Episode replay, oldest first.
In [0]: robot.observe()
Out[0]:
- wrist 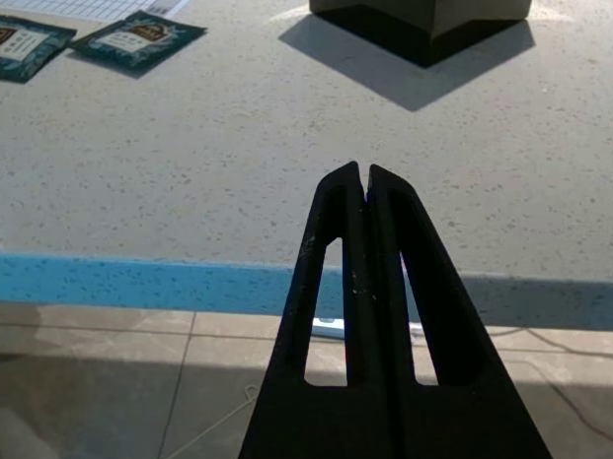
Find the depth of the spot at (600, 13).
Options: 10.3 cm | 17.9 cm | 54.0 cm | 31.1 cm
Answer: 54.0 cm
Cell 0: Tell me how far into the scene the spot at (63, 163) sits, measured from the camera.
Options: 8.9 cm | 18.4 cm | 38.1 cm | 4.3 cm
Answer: 38.1 cm
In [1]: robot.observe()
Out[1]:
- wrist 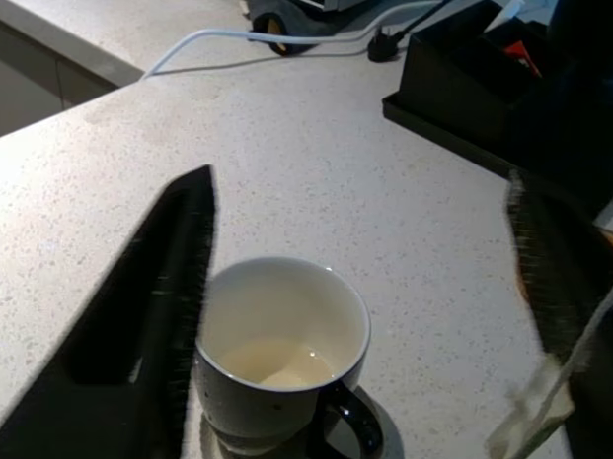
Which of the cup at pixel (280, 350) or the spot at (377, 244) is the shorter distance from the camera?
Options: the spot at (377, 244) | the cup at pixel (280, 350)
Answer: the cup at pixel (280, 350)
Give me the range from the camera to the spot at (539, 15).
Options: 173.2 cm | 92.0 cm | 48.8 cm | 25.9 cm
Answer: 92.0 cm
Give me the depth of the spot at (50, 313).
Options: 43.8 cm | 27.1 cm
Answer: 43.8 cm
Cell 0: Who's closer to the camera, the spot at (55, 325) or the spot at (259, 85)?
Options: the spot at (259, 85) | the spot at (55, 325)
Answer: the spot at (259, 85)
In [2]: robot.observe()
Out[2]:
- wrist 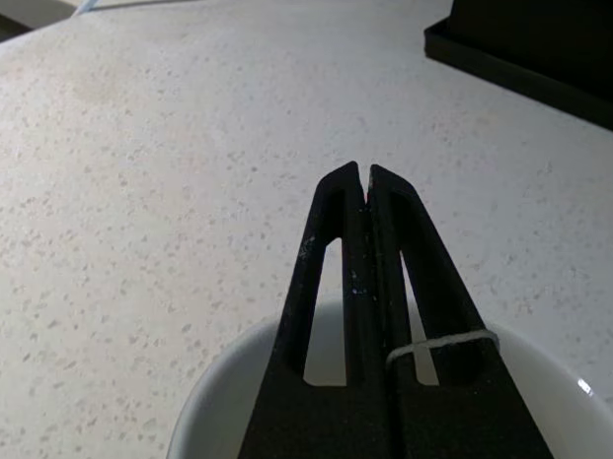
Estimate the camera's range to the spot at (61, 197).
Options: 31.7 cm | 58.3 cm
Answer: 31.7 cm
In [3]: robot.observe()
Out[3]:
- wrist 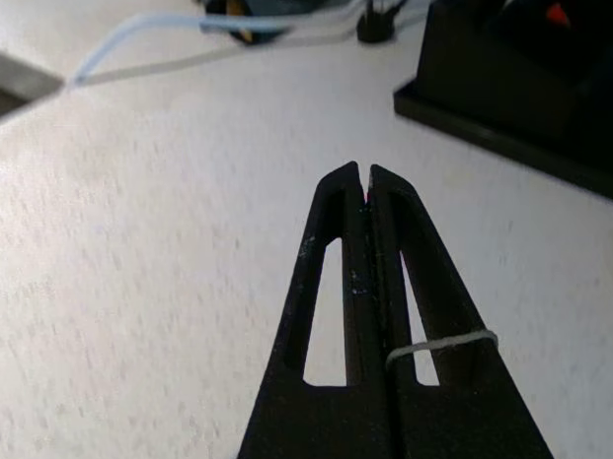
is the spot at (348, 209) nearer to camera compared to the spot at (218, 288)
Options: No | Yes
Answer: Yes
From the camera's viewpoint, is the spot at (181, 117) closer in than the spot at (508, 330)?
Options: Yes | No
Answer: No
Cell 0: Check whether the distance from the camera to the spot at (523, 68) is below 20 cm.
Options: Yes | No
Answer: No
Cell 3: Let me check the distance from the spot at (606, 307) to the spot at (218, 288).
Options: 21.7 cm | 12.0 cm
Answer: 21.7 cm
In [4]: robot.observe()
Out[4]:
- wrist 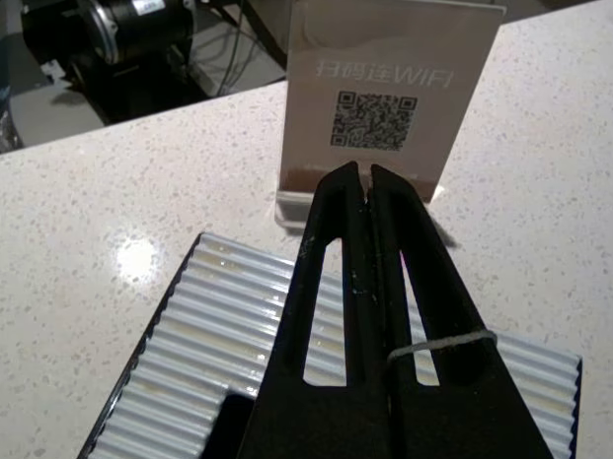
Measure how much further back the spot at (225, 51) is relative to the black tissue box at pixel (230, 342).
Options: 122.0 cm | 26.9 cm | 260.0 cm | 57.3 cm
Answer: 122.0 cm
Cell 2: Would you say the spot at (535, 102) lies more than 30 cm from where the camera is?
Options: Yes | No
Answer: Yes
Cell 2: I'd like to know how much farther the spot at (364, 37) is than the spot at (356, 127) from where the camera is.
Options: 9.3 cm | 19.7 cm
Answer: 9.3 cm
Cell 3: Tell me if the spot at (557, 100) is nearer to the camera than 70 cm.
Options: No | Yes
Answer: Yes
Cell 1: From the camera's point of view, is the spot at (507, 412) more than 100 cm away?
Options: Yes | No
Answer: No
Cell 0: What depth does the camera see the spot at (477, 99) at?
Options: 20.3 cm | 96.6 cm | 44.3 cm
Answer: 44.3 cm
